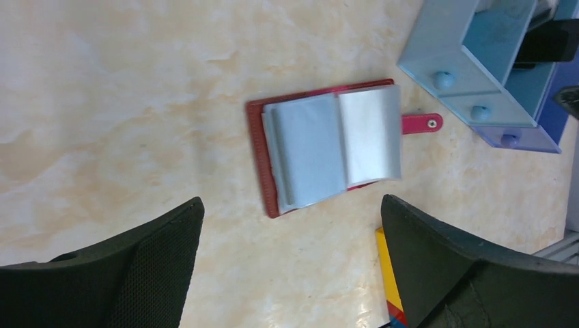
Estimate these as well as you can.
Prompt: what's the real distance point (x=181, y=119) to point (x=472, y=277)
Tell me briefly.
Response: Somewhere around 0.208 meters.

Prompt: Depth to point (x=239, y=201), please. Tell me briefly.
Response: Close to 0.254 meters.

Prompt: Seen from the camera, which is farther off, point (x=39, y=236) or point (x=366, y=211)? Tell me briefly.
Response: That would be point (x=366, y=211).

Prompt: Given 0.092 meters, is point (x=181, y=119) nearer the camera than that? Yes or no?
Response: no

